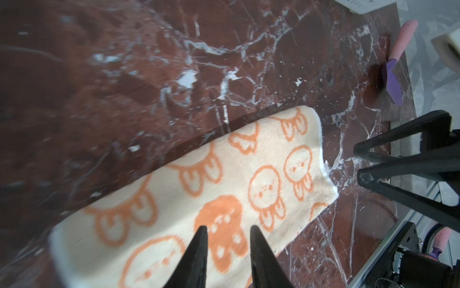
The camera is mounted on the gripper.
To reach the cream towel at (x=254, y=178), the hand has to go right.
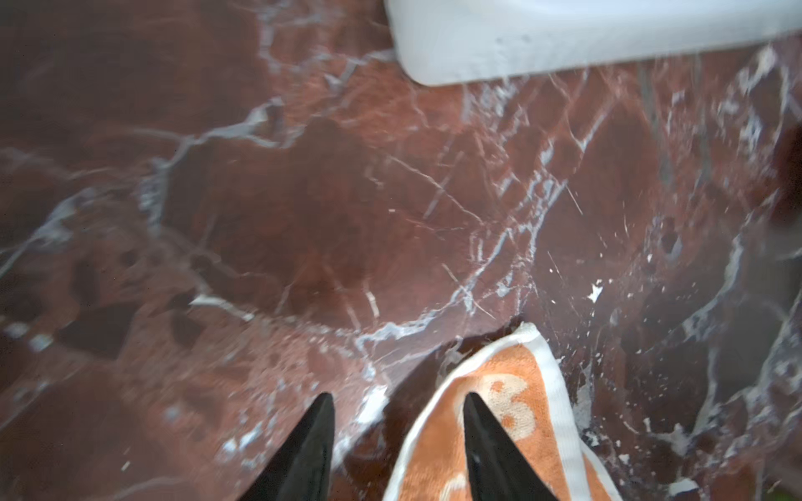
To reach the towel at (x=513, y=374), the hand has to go right.
